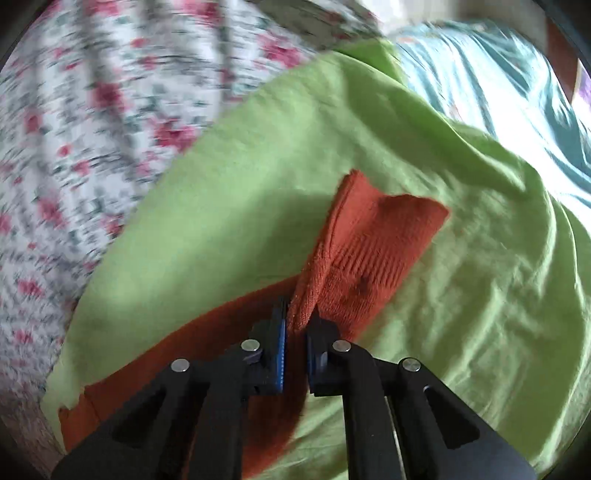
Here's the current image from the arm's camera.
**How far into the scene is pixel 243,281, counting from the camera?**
approximately 0.156 meters

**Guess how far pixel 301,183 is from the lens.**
approximately 0.163 meters

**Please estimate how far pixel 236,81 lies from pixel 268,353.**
approximately 0.230 meters

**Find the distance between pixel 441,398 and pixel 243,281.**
approximately 0.138 meters

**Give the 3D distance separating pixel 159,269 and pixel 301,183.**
approximately 0.145 meters

